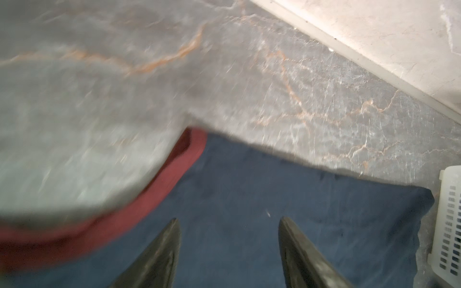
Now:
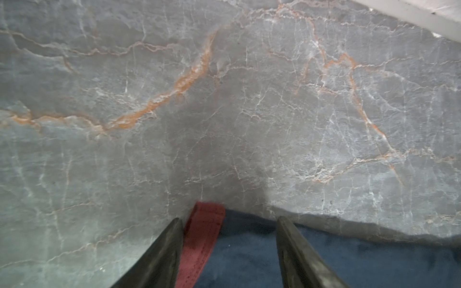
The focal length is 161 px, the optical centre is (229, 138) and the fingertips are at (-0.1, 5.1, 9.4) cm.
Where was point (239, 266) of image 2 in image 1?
[214, 165]
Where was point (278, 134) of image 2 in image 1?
[238, 91]
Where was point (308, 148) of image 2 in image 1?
[255, 102]
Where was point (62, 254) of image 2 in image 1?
[98, 145]
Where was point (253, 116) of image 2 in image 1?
[224, 78]
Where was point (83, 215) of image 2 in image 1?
[114, 122]
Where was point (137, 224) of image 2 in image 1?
[149, 132]
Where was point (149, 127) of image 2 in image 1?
[160, 74]
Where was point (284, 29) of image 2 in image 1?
[245, 30]
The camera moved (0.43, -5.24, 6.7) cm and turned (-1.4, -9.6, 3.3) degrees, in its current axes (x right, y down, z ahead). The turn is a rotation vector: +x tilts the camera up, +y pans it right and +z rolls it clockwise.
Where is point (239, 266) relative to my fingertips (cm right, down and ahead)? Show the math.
Match in image 1: (214, 165)
Lens distortion: small
With the camera's turn undone = (214, 165) rotated by (1.4, 9.6, -3.3) degrees = (242, 161)
Disparity in y = 161 - 266 = -105 px
Pixels from centre = 161 - 138 = 23 px
Depth = (focal length * move down - pixels from centre * move ahead) / disparity = (161 * (-5.24) - 23 * 6.7) / (-105) = (-843.64 - 154.1) / (-105) = -997.74 / (-105) = 9.5 cm
Right of the camera ≈ 0.6 cm
Down from the camera ≈ 7.0 cm
From the fingertips = (right, down, depth) - fingertips = (0.6, 7.0, 9.5) - (-0.1, 5.1, 9.4) = (0.7, 1.9, 0.1) cm
If I closed now, would that point be between the fingertips? maybe
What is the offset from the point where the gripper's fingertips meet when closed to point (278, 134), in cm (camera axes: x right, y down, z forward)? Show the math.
Match in image 1: (238, 91)
Lens distortion: small, but non-square pixels can throw off triangulation
Depth by eye ≈ 10.8 cm
Right of the camera = (x - centre x) * depth / focal length = (278 - 229) * 10.8 / 161 = 3.3 cm
Down from the camera = (y - centre y) * depth / focal length = (134 - 138) * 10.8 / 161 = -0.3 cm
From the fingertips = (right, down, depth) - fingertips = (3.3, -0.3, 10.8) - (-0.1, 5.1, 9.4) = (3.4, -5.4, 1.4) cm
If I closed now, would that point be between the fingertips? no
